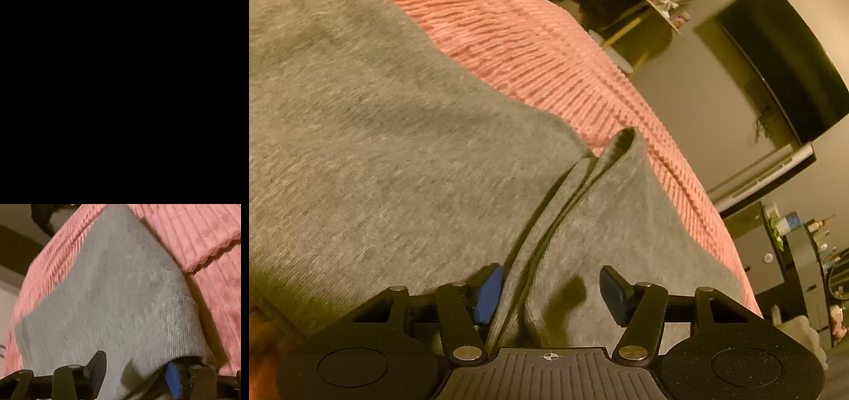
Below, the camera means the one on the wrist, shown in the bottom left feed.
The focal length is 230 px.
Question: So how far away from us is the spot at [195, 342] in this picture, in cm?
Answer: It's roughly 12.0 cm from the lens.

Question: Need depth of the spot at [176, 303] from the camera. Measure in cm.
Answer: That's 14.0 cm.

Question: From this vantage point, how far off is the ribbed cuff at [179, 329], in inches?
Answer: Its depth is about 5.0 in.

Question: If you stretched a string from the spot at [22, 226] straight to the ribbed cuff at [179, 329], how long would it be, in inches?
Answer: Roughly 111.0 in.

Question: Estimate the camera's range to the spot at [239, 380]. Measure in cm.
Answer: The depth is 7.8 cm.

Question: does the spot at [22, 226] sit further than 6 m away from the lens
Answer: no

